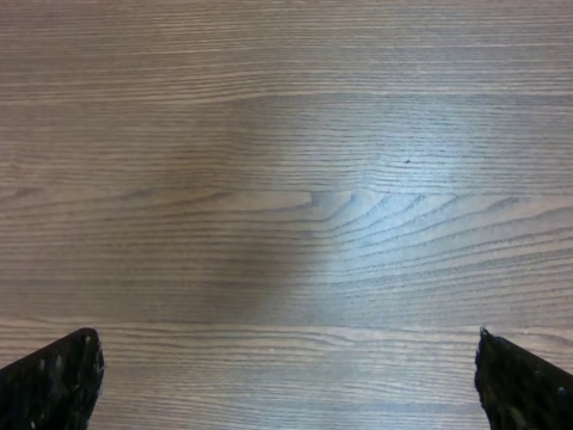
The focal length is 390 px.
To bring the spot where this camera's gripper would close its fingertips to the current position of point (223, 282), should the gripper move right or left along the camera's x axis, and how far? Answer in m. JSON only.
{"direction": "left", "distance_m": 0.059}

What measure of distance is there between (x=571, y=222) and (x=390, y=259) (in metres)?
0.167

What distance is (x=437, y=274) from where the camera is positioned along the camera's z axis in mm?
350

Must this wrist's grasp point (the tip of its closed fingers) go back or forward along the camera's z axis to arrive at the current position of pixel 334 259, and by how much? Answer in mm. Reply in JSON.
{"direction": "forward", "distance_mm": 259}

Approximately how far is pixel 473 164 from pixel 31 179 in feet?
1.337

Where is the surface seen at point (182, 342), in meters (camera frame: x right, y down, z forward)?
(-0.097, 0.119, 0.363)

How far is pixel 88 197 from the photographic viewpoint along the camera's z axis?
1.190 ft

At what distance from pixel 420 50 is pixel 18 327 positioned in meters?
0.454

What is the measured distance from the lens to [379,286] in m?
0.353

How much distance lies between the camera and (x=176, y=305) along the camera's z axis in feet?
1.188

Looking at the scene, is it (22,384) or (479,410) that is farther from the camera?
(479,410)

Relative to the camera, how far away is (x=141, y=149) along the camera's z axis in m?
0.359

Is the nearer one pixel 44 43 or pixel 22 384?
pixel 22 384

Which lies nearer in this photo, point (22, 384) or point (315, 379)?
point (22, 384)

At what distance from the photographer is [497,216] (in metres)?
0.347

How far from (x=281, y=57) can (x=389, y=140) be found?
0.123m

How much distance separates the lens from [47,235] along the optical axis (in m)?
0.366

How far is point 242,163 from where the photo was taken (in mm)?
355

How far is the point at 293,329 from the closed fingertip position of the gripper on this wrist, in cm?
27.2

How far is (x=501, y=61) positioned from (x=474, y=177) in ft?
0.351

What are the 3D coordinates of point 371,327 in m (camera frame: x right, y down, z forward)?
(0.079, 0.104, 0.355)

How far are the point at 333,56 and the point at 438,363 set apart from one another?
0.974ft

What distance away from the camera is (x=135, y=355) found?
36.5 centimetres

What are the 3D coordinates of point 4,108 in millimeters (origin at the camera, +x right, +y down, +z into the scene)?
(-263, -100, 364)

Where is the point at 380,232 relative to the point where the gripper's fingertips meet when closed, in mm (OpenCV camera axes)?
(84, -18, 256)
